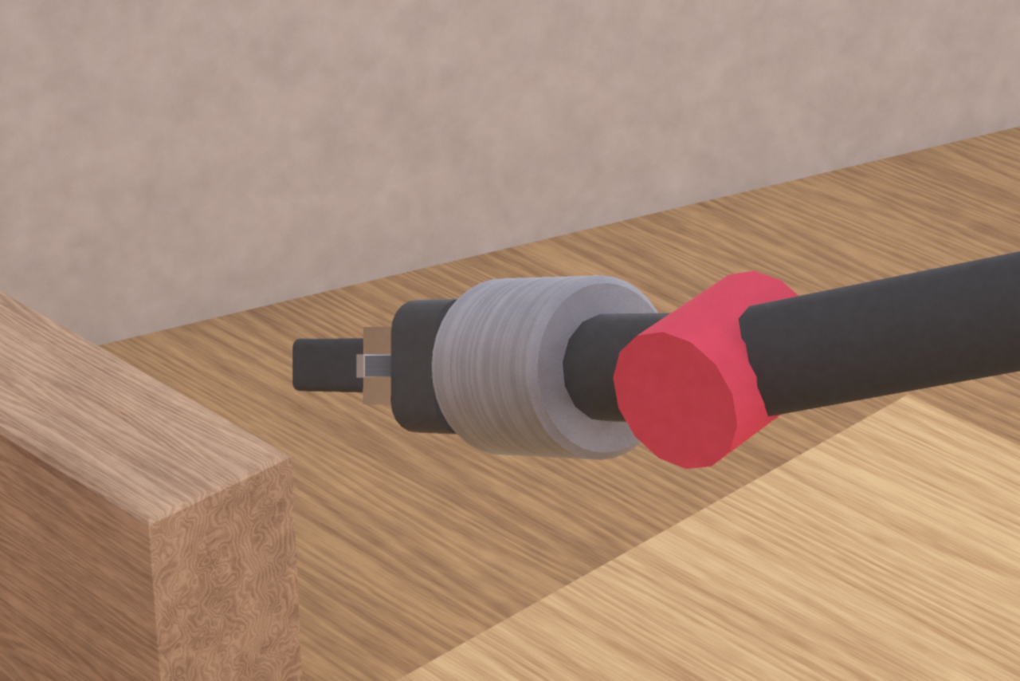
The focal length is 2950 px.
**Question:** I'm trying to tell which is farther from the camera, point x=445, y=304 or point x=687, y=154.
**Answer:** point x=687, y=154

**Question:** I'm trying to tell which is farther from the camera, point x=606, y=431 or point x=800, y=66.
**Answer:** point x=800, y=66

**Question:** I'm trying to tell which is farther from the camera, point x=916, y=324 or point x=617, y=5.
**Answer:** point x=617, y=5

